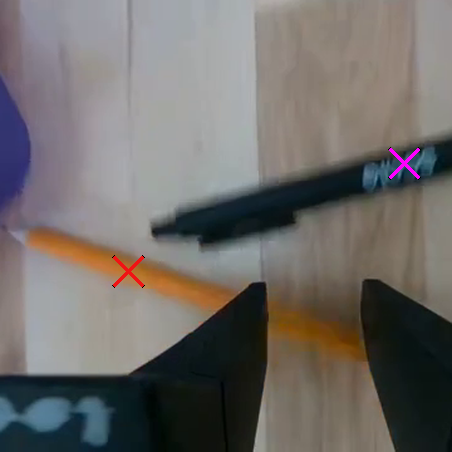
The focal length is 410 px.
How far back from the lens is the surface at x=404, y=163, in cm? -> ~10.4cm.
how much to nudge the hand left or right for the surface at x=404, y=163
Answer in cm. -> 2.1cm right.
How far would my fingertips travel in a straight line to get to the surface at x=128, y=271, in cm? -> ~6.2cm.
